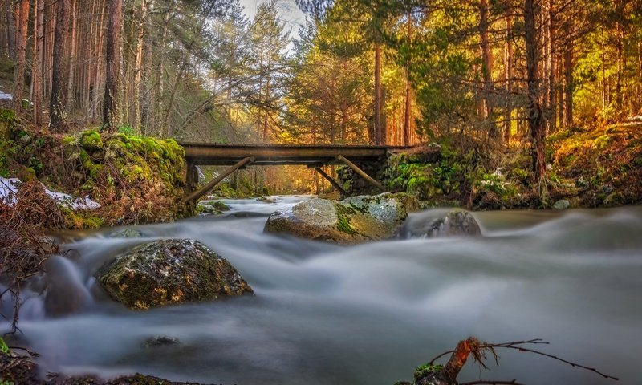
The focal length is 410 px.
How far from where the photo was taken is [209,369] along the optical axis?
2693 millimetres

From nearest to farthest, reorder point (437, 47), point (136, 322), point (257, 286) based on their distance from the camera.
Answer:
point (136, 322), point (257, 286), point (437, 47)

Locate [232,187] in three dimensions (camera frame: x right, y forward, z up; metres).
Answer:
(-5.48, 25.25, 0.32)

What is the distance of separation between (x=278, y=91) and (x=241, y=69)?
2.43 metres

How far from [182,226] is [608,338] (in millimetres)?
6581

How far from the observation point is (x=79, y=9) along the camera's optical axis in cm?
1906

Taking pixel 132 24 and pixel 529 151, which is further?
pixel 132 24

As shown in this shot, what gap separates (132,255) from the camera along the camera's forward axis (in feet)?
13.3

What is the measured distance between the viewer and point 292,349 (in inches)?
122

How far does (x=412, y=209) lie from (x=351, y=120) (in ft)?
48.7

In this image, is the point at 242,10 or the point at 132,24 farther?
the point at 242,10

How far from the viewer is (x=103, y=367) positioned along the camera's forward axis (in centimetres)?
263

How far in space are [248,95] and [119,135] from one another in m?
8.06

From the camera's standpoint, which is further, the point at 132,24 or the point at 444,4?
the point at 132,24

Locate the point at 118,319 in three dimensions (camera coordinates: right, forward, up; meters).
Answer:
(-1.77, 3.57, -1.11)

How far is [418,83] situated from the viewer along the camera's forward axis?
1030cm

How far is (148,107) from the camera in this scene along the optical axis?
53.5 feet

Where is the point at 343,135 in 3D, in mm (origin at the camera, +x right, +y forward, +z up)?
(1338, 23891, 3356)

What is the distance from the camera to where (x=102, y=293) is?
13.0 ft

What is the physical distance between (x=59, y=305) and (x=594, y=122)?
1621 cm

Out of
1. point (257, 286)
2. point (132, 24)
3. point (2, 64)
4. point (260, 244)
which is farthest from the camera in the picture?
point (2, 64)

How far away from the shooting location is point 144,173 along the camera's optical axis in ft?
26.2

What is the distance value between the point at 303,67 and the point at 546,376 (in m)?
14.5
